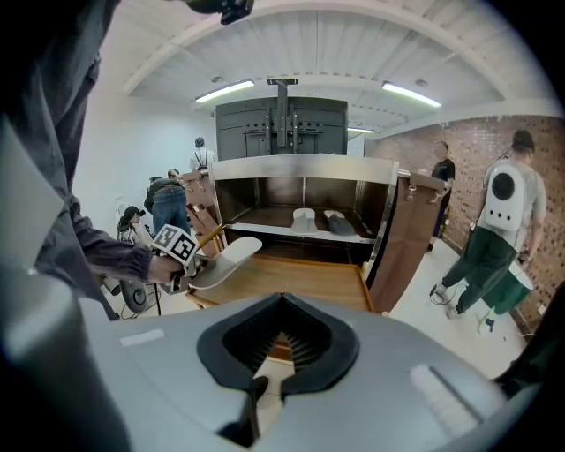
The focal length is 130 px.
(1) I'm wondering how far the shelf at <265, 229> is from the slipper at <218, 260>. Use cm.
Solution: About 26.1 cm
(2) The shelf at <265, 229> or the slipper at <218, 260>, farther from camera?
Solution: The shelf
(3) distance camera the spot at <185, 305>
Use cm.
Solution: About 100.8 cm
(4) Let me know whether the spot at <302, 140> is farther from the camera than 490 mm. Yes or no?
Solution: Yes
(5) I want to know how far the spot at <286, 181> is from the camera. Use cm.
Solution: About 90.2 cm
